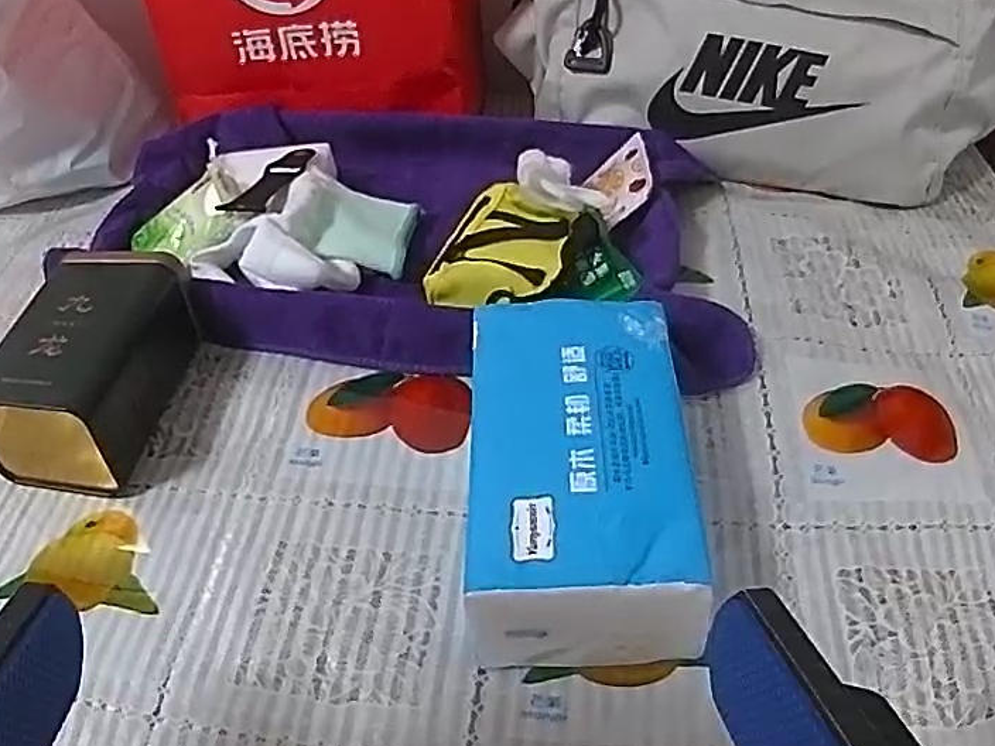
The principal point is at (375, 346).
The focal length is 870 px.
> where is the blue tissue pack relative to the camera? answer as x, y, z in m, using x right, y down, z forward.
(0.065, 0.065, 0.291)
